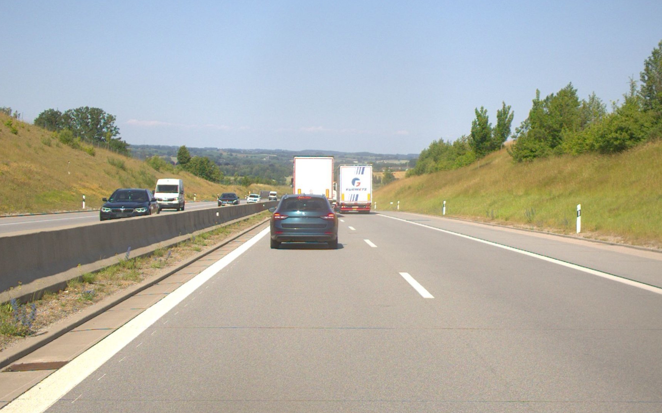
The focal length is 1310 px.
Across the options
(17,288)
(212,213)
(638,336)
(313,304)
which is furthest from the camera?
(212,213)

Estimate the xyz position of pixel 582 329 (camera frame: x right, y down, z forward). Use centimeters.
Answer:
(280, 137, 1462)

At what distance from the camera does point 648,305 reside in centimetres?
1770

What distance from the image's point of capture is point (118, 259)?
22783 millimetres

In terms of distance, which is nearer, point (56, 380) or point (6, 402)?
point (6, 402)

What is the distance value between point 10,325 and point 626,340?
6253 mm

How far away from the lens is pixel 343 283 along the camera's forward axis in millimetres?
21495

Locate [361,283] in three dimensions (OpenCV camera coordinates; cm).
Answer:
(50, 126, 2158)

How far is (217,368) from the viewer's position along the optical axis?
1123 centimetres

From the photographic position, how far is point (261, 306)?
17.1m

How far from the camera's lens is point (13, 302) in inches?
590

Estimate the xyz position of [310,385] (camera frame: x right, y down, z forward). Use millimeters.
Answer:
(-157, 1400, 10306)

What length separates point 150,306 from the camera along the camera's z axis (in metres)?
17.4

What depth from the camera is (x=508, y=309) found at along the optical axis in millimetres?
17039

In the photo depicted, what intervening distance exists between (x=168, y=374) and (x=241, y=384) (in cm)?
82

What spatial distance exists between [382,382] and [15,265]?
6.91 metres

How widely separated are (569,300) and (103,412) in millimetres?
10761

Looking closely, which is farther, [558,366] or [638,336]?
[638,336]

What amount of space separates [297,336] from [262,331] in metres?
0.51

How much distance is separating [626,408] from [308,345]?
4271mm

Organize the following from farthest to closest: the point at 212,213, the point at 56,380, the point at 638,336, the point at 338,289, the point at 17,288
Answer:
the point at 212,213
the point at 338,289
the point at 17,288
the point at 638,336
the point at 56,380

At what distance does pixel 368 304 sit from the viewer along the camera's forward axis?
1762cm

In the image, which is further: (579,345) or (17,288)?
(17,288)
